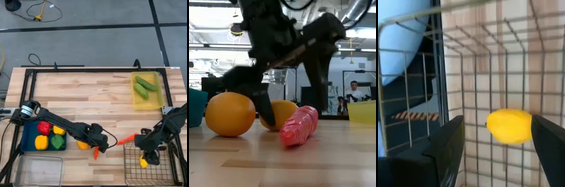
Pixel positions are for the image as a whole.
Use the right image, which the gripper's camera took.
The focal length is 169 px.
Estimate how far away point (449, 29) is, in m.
0.274
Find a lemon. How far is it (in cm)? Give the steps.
Pixel: (509, 125)
Endpoints: (508, 108), (508, 144)
Apparent size = 144 − 108 = 36 px
Real size ≈ 4.5 cm
Distance from the camera = focal length × real size ÷ apparent size = 169 × 4.5 ÷ 36 = 21.1 cm
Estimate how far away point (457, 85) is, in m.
0.287
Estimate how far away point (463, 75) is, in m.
0.281
